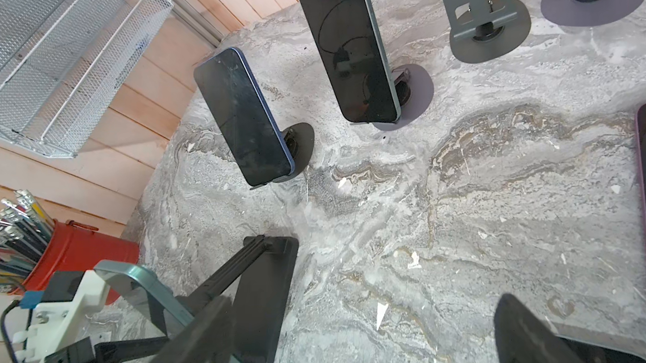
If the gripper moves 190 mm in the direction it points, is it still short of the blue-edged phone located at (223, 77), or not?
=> Yep.
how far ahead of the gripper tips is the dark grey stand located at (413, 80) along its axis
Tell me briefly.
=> Something like 295 mm.
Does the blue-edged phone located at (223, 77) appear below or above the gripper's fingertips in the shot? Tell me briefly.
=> The blue-edged phone located at (223, 77) appears above the gripper's fingertips in the shot.
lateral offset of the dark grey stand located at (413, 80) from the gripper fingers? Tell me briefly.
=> About 53 mm right.
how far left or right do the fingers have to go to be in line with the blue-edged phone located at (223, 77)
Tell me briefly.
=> Around 163 mm left.
